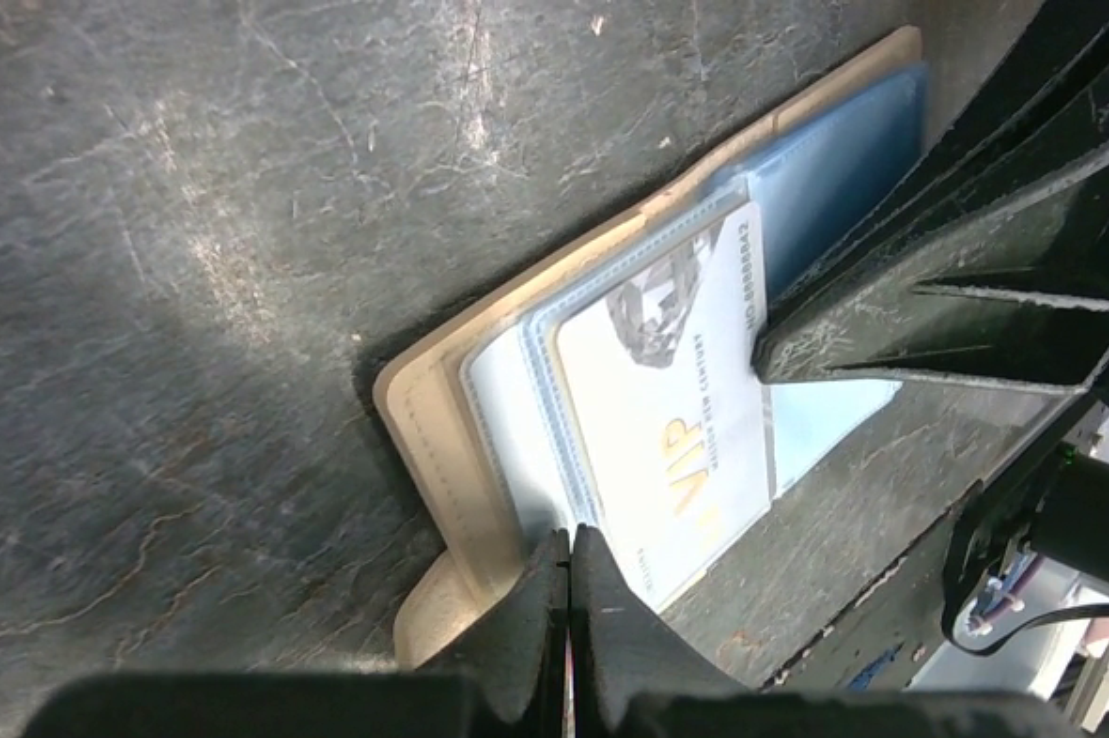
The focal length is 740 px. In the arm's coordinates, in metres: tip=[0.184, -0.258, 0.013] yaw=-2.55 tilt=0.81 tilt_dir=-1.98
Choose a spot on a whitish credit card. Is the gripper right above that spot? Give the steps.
Whitish credit card: at (666, 393)
Spot straight below the gripper: (541, 532)
Offset right in the picture ≈ 0.028 m
Offset up in the picture ≈ 0.026 m
Picture right, in the arm's axes = (cos(yaw), sin(yaw)) = (cos(-2.55), sin(-2.55)) = (-0.830, -0.558)
Picture up, in the arm's axes = (-sin(yaw), cos(yaw)) = (0.558, -0.830)
Move = offset right × picture right + offset up × picture up = 0.028 × (-0.830, -0.558) + 0.026 × (0.558, -0.830) = (-0.009, -0.037) m
Target = tip + move = (0.184, -0.258) + (-0.009, -0.037) = (0.175, -0.295) m
Distance to move = √((-0.009)² + (-0.037)²) = 0.038 m
Lined up (within 0.02 m)? 0.038 ≥ 0.02, so no
